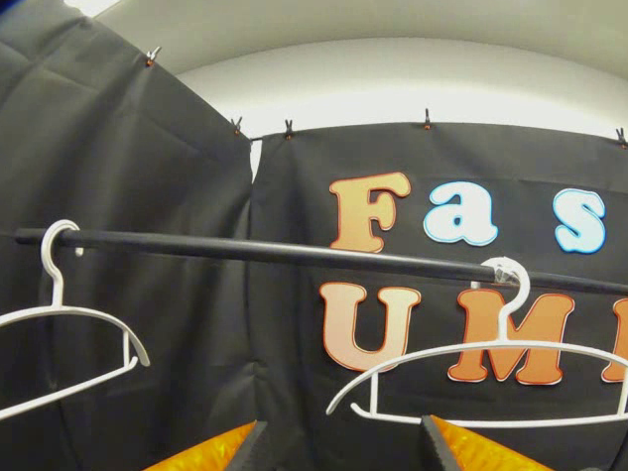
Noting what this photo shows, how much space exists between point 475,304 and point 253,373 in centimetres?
88.4

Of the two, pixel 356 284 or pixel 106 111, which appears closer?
pixel 106 111

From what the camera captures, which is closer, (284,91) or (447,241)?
(447,241)

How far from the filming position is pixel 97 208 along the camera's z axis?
0.672 metres

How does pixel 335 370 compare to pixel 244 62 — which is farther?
pixel 244 62

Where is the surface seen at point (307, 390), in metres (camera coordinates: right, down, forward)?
(-0.038, 0.655, 1.062)

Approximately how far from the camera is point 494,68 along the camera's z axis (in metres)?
1.146

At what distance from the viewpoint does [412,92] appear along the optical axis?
1.261m

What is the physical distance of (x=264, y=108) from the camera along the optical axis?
159.6 centimetres

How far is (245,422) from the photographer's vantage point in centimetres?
98.4

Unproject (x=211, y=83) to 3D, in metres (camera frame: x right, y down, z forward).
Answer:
(-0.736, -1.239, 1.934)

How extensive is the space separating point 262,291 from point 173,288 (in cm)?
40.6

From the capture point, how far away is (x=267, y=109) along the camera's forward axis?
1.582m

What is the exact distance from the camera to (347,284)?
1.089m

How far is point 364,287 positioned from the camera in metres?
1.055

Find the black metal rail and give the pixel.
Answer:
(306,255)

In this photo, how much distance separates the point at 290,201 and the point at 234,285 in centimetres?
44.4

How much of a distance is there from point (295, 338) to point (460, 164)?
38.41 inches
